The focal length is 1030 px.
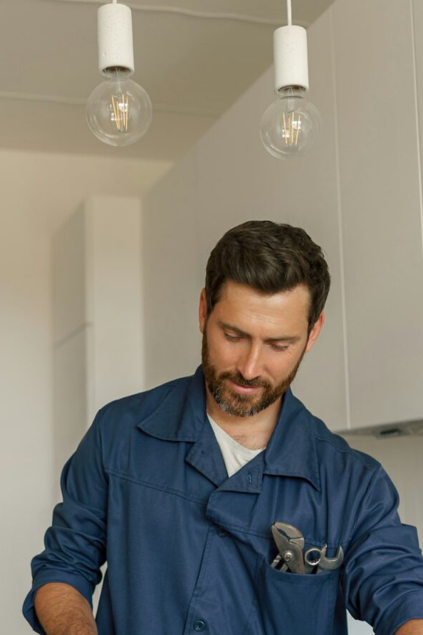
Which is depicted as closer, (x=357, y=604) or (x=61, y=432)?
(x=357, y=604)

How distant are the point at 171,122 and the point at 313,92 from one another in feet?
5.10

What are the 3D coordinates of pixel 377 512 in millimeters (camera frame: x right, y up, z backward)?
(261, -307, -1625)

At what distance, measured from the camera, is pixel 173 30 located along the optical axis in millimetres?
3168

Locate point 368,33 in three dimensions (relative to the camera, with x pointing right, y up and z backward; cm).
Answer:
(32, 59, -220)

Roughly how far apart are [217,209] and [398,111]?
3.03 ft

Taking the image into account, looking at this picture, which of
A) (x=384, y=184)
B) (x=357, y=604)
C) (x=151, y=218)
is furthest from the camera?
(x=151, y=218)

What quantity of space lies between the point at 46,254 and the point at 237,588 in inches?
107

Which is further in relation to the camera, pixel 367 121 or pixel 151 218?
pixel 151 218

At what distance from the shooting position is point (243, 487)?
5.41 feet

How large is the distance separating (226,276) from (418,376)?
50 cm

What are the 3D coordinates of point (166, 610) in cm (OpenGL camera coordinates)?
(-7, -48, -166)

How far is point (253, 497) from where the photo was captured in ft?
5.44

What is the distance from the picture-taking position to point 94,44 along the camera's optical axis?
329cm

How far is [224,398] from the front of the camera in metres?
1.71

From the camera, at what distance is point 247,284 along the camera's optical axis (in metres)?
1.67

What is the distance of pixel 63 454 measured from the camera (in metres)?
3.86

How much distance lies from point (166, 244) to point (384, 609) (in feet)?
6.80

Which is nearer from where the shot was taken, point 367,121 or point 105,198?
point 367,121

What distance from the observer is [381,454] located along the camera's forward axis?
2901mm

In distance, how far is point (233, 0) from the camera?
9.84ft

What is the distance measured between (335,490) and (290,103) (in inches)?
23.8

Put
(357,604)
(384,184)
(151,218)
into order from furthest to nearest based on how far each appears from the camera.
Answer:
(151,218) > (384,184) > (357,604)
